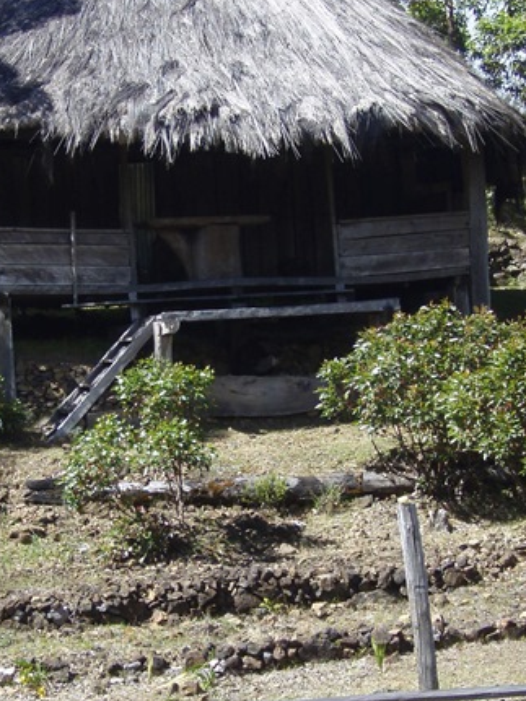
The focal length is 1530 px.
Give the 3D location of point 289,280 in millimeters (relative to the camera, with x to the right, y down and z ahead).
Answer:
(303, -817, 17916)

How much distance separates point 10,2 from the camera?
1956 centimetres

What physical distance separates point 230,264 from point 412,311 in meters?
3.07

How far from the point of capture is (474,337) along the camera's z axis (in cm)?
1448

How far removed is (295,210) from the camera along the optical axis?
19.8 meters

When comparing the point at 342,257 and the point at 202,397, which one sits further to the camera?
the point at 342,257

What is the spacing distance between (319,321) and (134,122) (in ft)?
13.8

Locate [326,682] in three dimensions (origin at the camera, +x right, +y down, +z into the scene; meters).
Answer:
(0.44, 2.32, 10.60)

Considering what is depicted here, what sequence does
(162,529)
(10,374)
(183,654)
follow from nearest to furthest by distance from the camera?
1. (183,654)
2. (162,529)
3. (10,374)

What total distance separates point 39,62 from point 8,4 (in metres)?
2.18

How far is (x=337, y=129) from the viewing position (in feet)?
54.4

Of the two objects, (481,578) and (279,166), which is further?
(279,166)

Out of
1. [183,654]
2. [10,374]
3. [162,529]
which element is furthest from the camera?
[10,374]

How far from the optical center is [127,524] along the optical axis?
42.9 feet

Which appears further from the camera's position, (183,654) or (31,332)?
(31,332)

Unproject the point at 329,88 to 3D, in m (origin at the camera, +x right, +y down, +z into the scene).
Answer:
(0.74, -2.92, 17.16)

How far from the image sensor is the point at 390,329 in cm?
1487

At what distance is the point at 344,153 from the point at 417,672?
8.13 metres

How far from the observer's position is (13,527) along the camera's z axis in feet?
44.4

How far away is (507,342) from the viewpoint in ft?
45.3

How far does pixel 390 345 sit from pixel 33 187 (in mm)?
6531

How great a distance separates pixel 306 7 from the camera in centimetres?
1877

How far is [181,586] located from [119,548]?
37.8 inches
